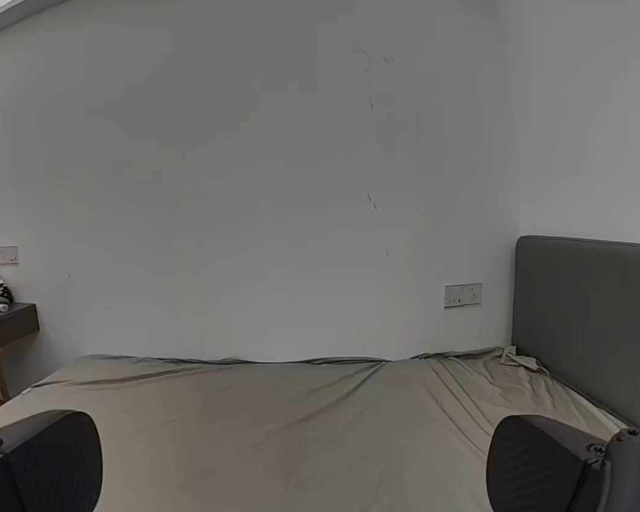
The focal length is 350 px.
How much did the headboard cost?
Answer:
Can't tell from the photo.
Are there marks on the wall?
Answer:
Yes, a few dark marks.
Work out how far the spot at pixel x=167, y=96 is from the point located at x=315, y=466. Tell me briefly.
Answer:
Around 1.44 meters, point to point.
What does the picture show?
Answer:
A bed with a plain beige-grey sheet and a grey headboard stands against a pale wall with sockets, with dark gripper parts at the bottom corners.
